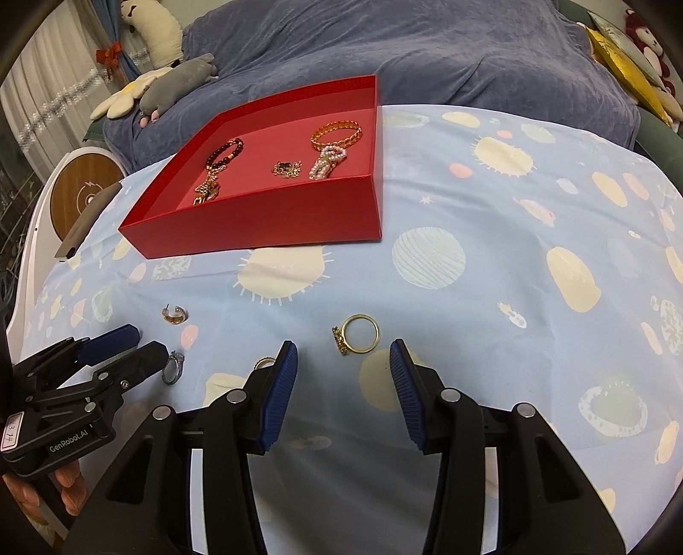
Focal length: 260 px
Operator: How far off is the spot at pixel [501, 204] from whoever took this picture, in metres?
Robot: 0.163 m
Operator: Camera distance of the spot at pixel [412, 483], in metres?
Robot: 0.088 m
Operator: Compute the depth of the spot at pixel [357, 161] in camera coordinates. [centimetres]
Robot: 22.2 cm
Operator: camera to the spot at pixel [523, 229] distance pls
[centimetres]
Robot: 14.7 cm
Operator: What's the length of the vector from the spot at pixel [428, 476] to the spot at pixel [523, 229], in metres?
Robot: 0.160 m
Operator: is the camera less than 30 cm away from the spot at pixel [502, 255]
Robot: Yes
